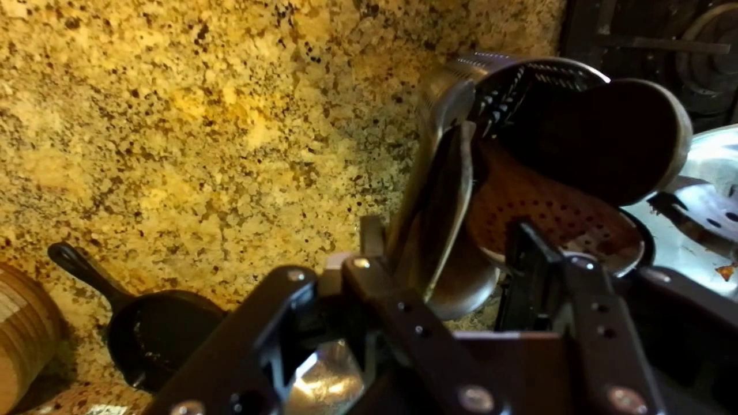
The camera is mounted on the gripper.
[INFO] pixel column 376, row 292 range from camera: 10 centimetres
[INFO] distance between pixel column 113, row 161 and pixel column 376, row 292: 46 centimetres
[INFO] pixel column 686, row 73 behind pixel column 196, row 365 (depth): 33 centimetres
